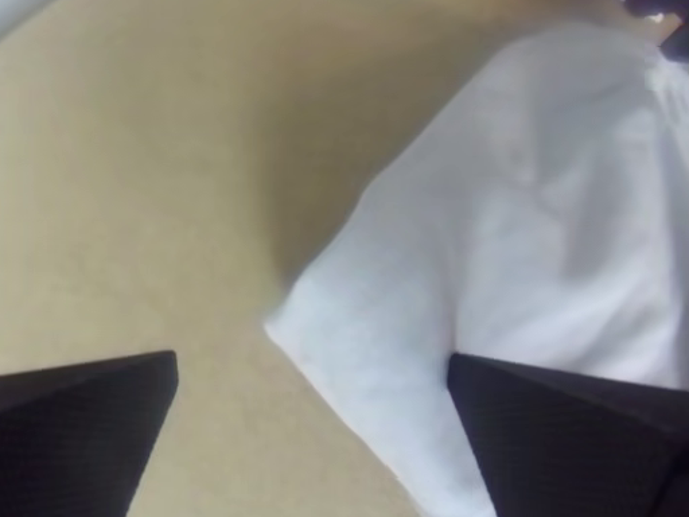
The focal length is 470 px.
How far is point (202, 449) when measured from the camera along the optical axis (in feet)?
0.49

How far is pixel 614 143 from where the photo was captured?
15.5cm

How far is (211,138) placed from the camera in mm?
196

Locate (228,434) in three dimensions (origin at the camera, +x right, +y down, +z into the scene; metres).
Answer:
(-0.040, 0.063, 0.153)

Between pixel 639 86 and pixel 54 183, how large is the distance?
0.26 m

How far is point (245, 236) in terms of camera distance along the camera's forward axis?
0.597 feet

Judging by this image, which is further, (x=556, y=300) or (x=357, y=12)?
(x=357, y=12)

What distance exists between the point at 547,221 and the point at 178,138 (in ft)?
0.51

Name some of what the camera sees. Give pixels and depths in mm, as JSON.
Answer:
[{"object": "shirt", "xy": [573, 225], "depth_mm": 135}]

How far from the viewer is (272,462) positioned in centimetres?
15.2

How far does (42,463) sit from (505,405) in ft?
0.27

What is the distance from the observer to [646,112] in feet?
0.53

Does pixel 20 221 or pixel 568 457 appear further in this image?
pixel 20 221

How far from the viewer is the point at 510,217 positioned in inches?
5.04

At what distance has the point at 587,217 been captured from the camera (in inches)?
5.43

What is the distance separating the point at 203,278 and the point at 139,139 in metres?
0.07

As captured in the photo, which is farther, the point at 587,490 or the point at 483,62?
the point at 483,62

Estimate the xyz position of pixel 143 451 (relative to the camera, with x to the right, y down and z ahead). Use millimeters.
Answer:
(-43, 43, 88)
